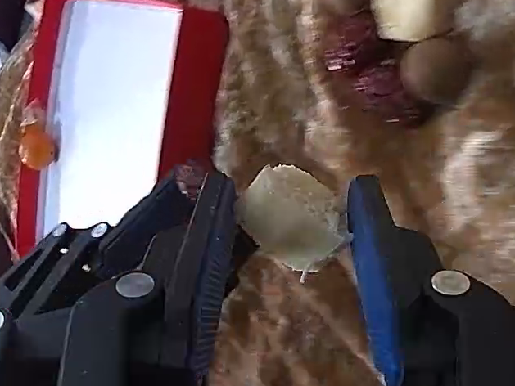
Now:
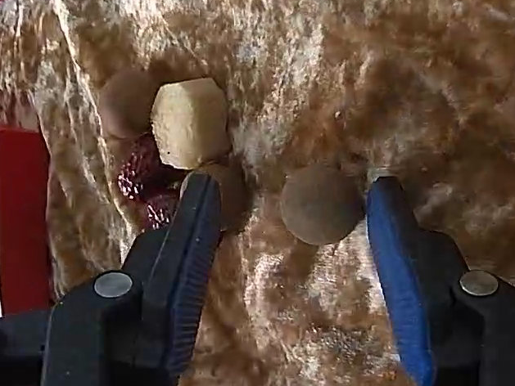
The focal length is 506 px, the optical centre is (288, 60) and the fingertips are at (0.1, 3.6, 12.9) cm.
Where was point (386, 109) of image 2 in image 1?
out of view
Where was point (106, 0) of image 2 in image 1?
out of view
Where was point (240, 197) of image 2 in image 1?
[460, 74]
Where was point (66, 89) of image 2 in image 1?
out of view
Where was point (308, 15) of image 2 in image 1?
out of view
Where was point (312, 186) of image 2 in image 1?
out of view
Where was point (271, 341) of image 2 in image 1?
[467, 221]
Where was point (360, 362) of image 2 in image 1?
out of view
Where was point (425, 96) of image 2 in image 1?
out of view
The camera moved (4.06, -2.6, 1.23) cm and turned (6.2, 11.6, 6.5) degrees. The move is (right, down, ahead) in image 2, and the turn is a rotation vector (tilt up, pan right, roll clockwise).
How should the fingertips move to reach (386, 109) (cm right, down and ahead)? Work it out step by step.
In image 1: out of view, so can't triangulate
Depth ~ 12.7 cm
Right of the camera = (x - centre x) * depth / focal length = (386 - 288) * 12.7 / 506 = 2.5 cm
Down from the camera = (y - centre y) * depth / focal length = (109 - 60) * 12.7 / 506 = 1.2 cm
Offset = (right, down, depth) - fingertips = (2.5, 1.2, 12.7) - (0.1, 3.6, 12.9) = (2.4, -2.4, -0.2) cm
Between the fingers? no
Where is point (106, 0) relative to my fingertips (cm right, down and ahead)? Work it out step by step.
In image 1: out of view, so can't triangulate
Depth ~ 20.5 cm
Right of the camera ~ -7.8 cm
Down from the camera ~ -2.5 cm
Offset = (right, down, depth) - fingertips = (-7.8, -2.5, 20.5) - (0.1, 3.6, 12.9) = (-7.9, -6.1, 7.6) cm
Between the fingers? no
